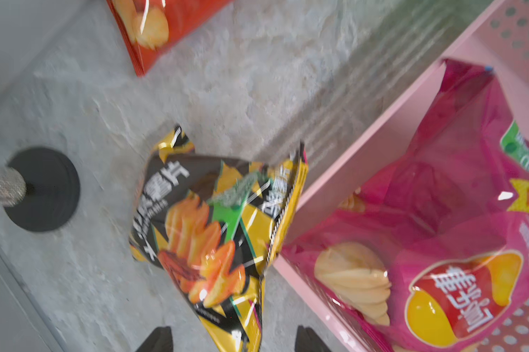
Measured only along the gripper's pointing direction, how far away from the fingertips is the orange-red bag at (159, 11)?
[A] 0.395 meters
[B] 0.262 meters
B
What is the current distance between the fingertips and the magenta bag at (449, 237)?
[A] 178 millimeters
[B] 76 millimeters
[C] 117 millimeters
A
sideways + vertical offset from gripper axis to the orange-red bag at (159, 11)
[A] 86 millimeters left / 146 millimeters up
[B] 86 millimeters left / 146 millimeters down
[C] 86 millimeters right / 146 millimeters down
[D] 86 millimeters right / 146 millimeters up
A
